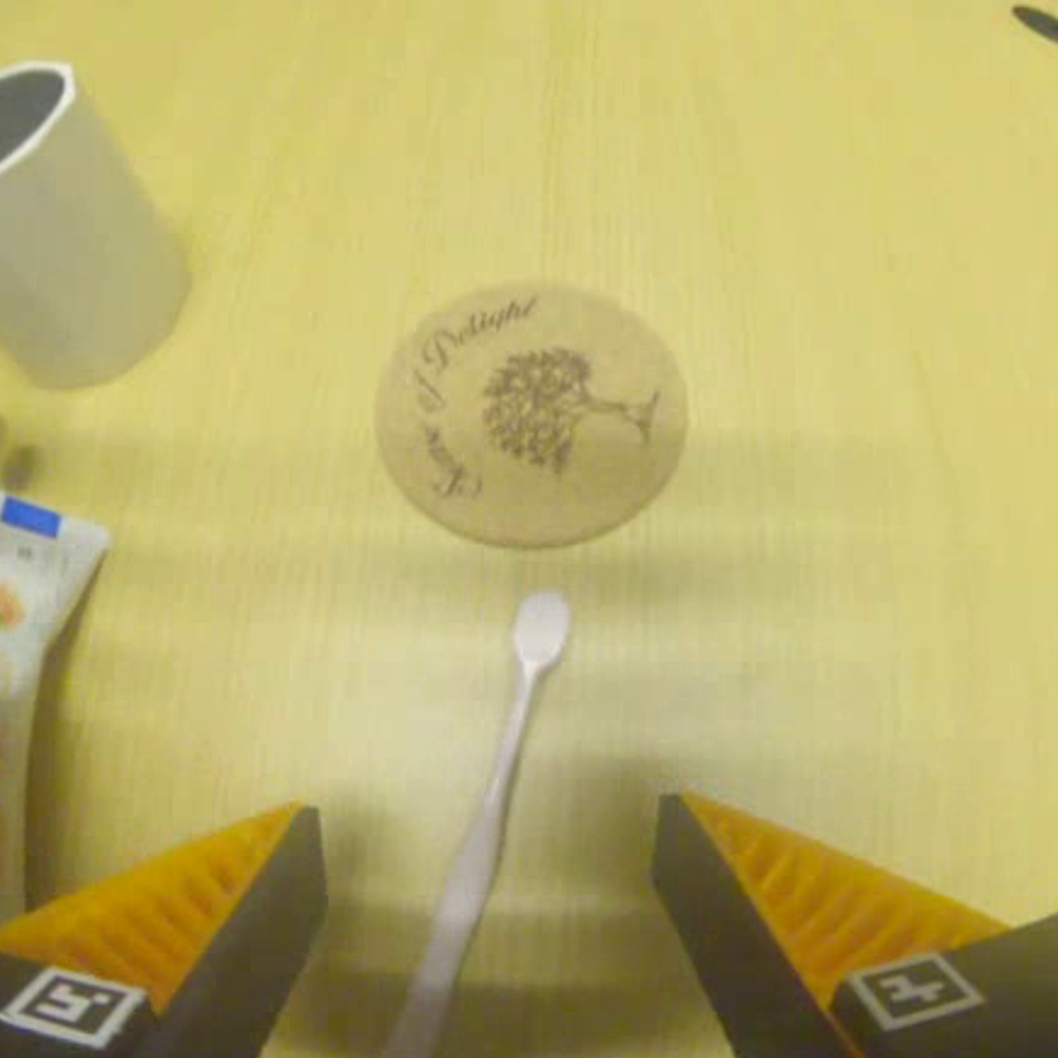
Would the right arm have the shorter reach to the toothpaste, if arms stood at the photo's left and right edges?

no

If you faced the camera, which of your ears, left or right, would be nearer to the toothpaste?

right

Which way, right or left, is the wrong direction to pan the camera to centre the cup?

right

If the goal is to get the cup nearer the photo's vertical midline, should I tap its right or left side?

left

